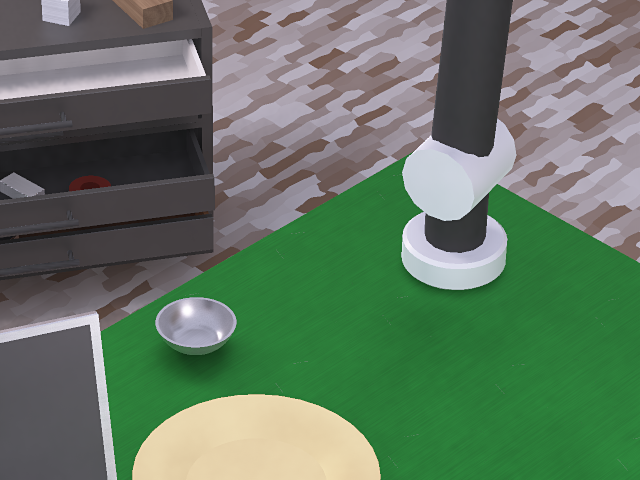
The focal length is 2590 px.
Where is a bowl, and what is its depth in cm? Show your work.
Location: (196, 325)
Opposite edges: (156, 326), (235, 326)
Size in the image = 235 - 156 = 79 px
True size: about 8.1 cm
Depth = focal length * true size / size in the image = 2590 * 8.1 / 79 = 265.6 cm
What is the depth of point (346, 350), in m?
2.662
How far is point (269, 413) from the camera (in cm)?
255.9
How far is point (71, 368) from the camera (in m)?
2.373
